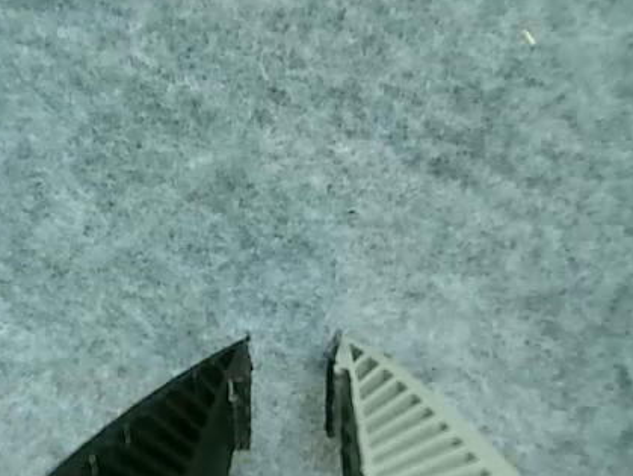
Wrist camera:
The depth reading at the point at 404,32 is 122 millimetres.
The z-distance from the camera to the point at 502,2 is 122 millimetres.
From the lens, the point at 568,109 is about 125 millimetres away.
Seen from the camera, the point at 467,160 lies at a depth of 125 millimetres.
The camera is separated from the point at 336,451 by 129 millimetres.
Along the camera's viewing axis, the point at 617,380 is 130 millimetres out.
